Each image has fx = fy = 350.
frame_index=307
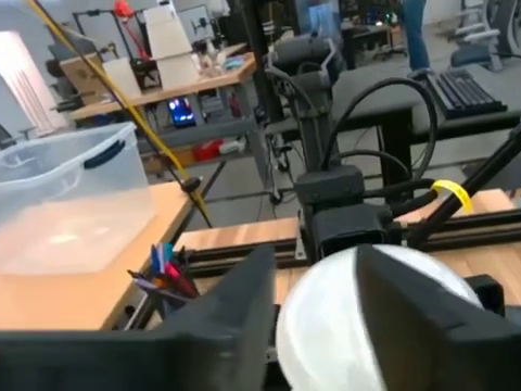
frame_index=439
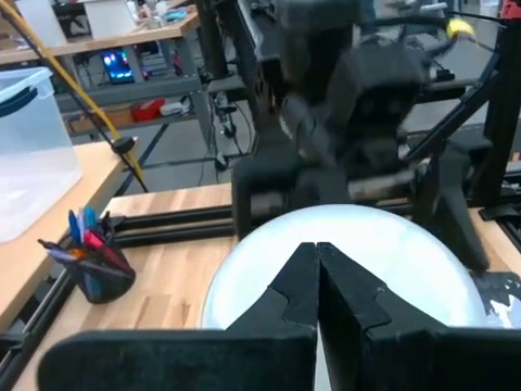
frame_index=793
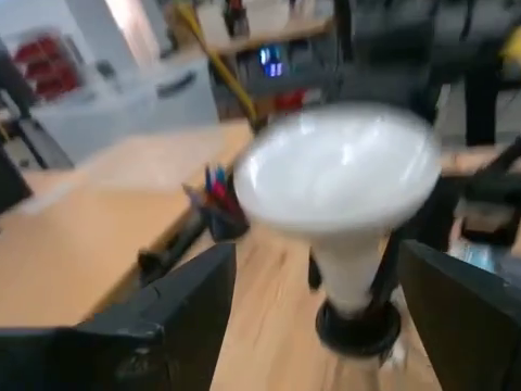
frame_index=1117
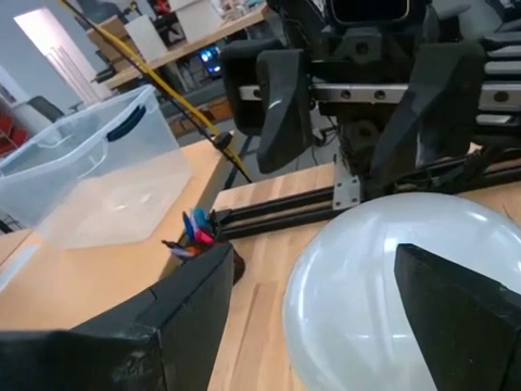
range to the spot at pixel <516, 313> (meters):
0.060
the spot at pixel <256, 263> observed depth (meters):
0.625
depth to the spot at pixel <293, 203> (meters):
0.672
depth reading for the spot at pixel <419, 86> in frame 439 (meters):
0.211
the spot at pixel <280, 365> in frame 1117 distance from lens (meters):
0.468
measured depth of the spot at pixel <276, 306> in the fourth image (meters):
0.537
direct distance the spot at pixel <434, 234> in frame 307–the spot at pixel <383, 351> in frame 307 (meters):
0.612
